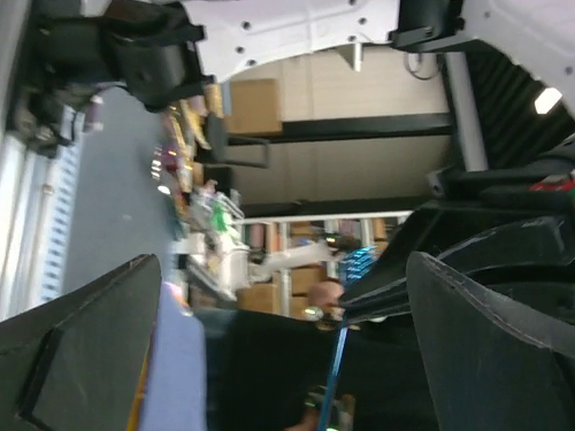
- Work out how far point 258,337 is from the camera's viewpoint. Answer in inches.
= 45
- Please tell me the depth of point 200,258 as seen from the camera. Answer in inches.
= 38
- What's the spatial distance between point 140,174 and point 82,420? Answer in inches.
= 24
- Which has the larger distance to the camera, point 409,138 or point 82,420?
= point 409,138
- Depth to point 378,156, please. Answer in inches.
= 165
